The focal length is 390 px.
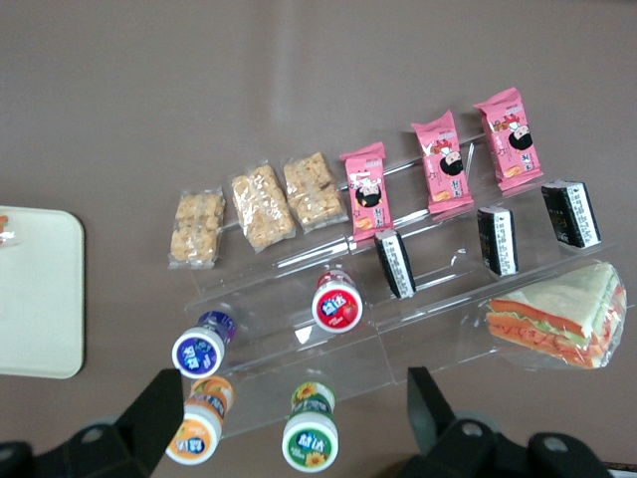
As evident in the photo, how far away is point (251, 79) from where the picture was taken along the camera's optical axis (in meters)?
0.551

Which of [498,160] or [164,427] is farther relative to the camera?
[498,160]

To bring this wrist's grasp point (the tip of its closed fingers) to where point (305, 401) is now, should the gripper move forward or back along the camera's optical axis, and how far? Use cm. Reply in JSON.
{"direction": "forward", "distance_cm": 25.8}

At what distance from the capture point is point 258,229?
53.5 cm

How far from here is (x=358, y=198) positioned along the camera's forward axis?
1.656 ft

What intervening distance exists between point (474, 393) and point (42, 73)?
817 millimetres

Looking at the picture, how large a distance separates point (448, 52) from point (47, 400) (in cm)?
82.6

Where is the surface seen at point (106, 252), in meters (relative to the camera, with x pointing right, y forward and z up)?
(-0.335, 0.588, -0.020)

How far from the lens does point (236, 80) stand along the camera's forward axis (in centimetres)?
55.2

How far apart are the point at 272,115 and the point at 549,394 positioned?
0.614 metres

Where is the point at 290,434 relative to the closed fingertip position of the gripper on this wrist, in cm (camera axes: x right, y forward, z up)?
(-2.2, 21.4, -13.5)

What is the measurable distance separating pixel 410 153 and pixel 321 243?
0.185 metres

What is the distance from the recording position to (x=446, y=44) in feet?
1.772

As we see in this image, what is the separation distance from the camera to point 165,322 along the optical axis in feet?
1.971

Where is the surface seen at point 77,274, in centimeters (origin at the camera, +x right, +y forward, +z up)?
(-38.1, 59.0, -5.4)

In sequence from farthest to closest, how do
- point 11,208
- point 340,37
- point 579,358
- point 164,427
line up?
point 11,208 > point 340,37 > point 579,358 > point 164,427

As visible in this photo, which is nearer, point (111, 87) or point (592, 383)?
point (111, 87)

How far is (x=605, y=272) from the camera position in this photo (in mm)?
391

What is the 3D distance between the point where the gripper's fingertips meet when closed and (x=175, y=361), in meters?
0.323

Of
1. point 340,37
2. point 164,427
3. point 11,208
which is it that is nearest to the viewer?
point 164,427

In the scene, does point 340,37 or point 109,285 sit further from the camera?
point 109,285

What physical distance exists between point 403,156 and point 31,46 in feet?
1.847

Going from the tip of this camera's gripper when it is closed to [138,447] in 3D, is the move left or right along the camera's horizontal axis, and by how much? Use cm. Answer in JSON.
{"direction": "left", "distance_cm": 4.2}

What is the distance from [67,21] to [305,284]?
20.19 inches

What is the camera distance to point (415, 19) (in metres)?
0.537

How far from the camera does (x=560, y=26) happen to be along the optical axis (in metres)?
0.534

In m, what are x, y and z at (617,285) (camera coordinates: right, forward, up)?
(0.298, 0.384, -0.046)
